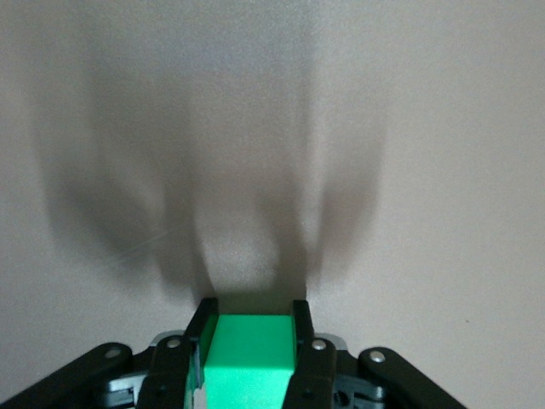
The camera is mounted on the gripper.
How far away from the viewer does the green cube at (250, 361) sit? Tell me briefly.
Maybe 12.1 cm.

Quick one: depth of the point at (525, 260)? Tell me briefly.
About 15.9 cm from the camera.

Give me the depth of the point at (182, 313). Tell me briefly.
15.7 cm, roughly.

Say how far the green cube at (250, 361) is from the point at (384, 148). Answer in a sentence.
I'd say 10.0 cm.

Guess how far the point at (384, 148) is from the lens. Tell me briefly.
Around 14.0 cm.

